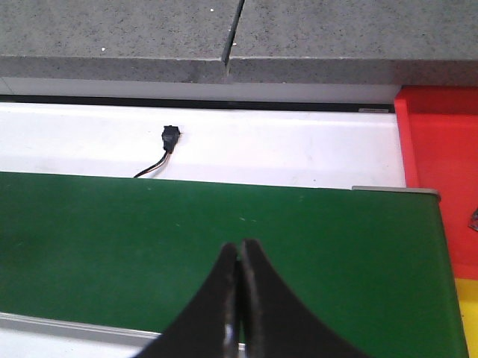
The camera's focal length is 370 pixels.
Distance from the claw tips to the small black plug is estimated at forty-one centimetres.
